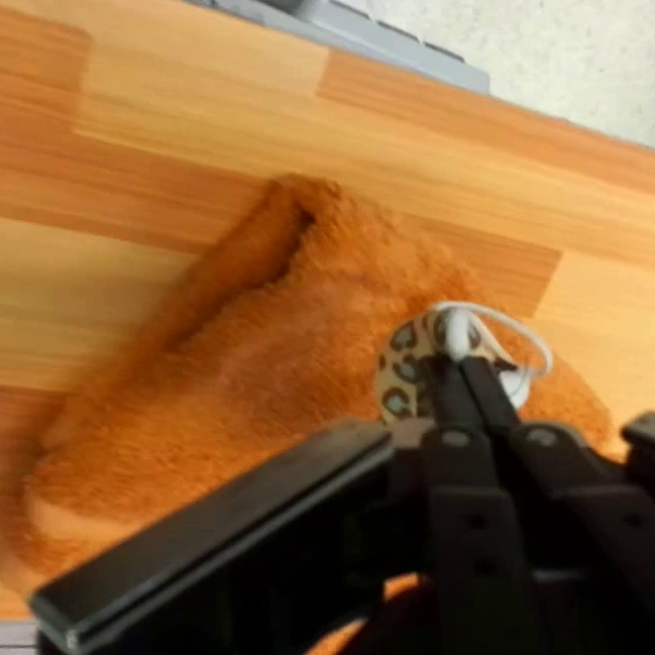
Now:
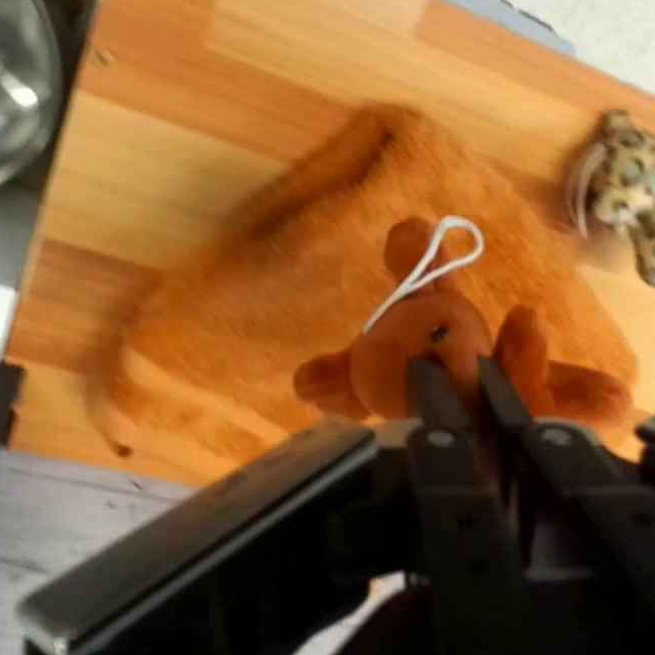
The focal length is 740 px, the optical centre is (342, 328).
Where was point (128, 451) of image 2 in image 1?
hidden
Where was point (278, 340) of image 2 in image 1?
[209, 461]
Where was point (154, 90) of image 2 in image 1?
[21, 193]
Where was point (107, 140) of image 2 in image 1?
out of view
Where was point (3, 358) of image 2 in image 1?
out of view
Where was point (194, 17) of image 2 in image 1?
[56, 105]
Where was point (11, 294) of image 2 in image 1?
out of view
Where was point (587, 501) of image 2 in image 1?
on the gripper
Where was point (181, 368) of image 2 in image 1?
[99, 507]
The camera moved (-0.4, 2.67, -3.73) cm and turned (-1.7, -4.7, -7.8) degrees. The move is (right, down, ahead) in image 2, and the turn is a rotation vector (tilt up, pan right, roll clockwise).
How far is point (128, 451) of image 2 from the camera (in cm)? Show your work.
Match in image 1: hidden, so can't triangulate
Depth by eye ≈ 33.9 cm
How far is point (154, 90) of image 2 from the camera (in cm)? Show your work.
Match in image 1: (21, 193)
Lens distortion: small
Without the rotation = (21, 193) rotated by (1.7, 4.7, 7.8) degrees = (111, 137)
Disparity in y = 137 - 90 = 47 px
Pixels from centre = 137 - 328 = -191 px
Depth = (focal length · move down - pixels from centre · move ahead) / disparity = (740 · 2.67 - (-191) · (-3.73)) / 47 = (1975.8 - 712.43) / 47 = 1263.37 / 47 = 26.9 cm
